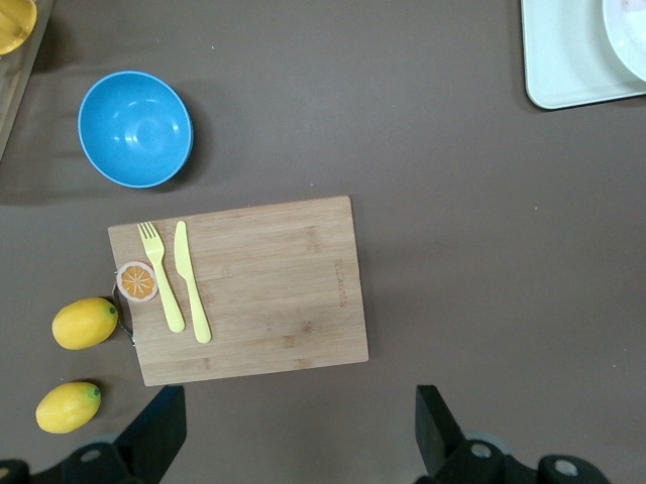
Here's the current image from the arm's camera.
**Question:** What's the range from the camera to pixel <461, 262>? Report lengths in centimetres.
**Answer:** 54.5

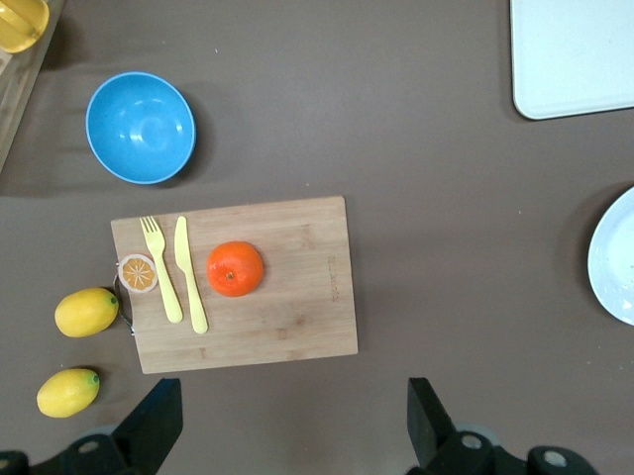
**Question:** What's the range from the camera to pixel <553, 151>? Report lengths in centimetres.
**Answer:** 53.5

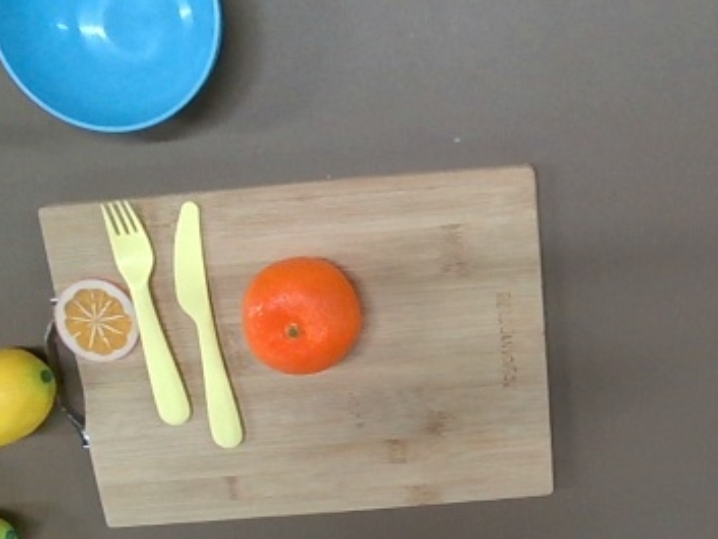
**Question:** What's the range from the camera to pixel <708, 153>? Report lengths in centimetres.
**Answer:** 50.4

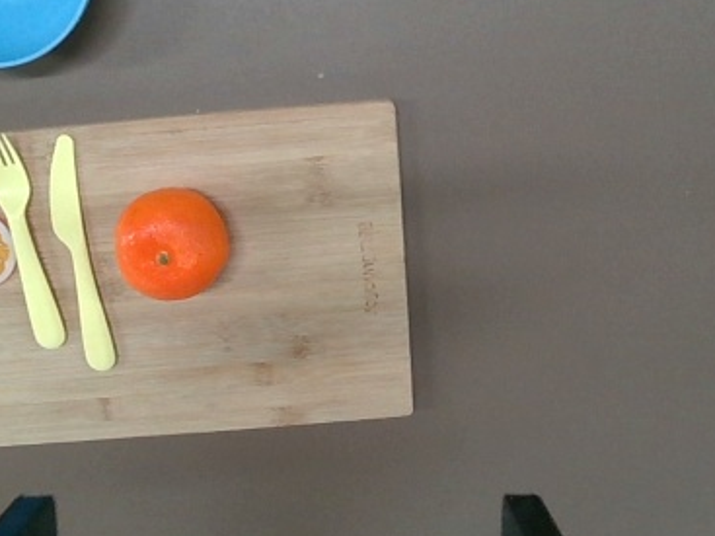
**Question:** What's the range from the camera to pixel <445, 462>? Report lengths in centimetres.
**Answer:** 60.9

